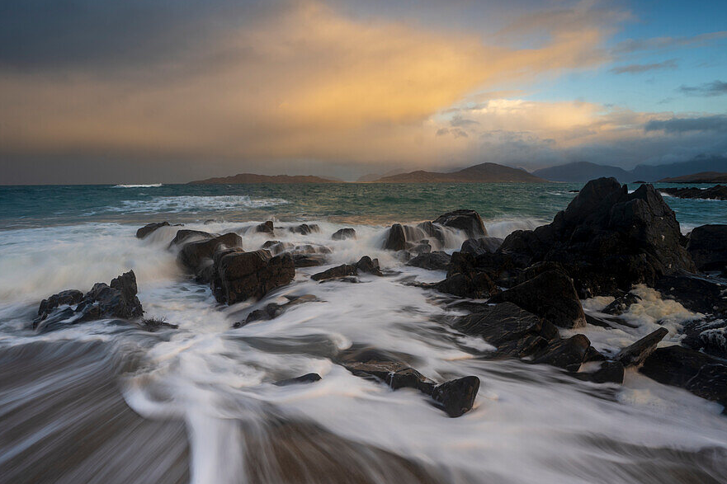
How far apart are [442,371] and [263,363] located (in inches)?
88.0

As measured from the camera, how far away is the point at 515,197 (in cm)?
3907

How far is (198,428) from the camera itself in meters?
2.94

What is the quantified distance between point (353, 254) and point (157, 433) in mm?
9855

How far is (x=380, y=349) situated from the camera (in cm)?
486

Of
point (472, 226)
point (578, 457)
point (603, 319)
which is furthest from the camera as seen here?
point (472, 226)

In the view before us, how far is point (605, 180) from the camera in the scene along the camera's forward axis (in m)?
9.76

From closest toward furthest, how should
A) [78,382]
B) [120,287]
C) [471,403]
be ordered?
[471,403], [78,382], [120,287]

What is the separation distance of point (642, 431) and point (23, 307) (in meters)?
10.0

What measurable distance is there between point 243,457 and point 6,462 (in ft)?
5.96

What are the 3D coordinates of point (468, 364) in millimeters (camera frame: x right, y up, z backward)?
(1325, -1560, -4412)

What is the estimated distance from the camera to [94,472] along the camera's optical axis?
2.47 metres

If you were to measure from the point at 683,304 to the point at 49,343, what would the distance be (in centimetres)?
983

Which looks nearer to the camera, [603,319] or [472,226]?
[603,319]

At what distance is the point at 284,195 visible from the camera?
51725 millimetres

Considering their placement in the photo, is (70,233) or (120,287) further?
(70,233)

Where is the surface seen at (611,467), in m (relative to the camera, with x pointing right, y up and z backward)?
(1.92, -1.74, -2.63)

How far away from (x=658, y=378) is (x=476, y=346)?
1966mm

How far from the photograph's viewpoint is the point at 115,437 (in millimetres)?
2847

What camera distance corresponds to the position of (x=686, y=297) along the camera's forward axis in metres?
5.84

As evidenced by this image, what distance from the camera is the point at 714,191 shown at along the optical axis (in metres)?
50.5

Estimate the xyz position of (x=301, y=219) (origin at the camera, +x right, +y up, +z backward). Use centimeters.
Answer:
(-379, 125, -2221)

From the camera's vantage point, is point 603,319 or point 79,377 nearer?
point 79,377
